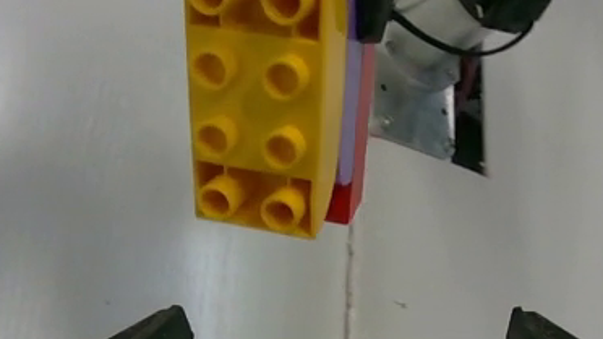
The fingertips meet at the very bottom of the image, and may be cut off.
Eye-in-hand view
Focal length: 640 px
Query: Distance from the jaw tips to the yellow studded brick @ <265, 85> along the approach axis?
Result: That'd be 2.7 centimetres.
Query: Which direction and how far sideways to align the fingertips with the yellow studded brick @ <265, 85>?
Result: About 1.5 centimetres to the left.
